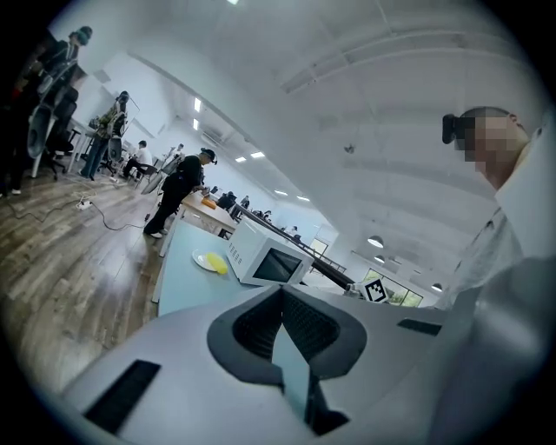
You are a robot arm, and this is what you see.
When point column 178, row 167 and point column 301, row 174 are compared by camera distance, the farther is point column 301, row 174.
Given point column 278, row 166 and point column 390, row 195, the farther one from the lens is point column 390, row 195.
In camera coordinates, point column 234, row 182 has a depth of 6.41m.
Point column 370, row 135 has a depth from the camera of 2.07m.
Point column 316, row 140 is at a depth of 2.79m.
